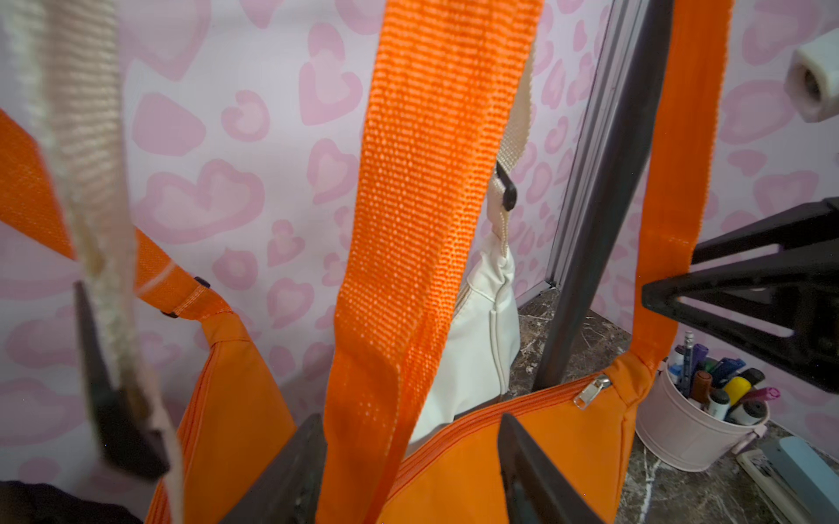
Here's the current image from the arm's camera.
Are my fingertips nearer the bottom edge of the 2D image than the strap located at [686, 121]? yes
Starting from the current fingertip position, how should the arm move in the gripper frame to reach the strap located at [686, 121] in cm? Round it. right: 11 cm, then up: 8 cm, then forward: 7 cm
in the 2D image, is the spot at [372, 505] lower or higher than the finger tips lower
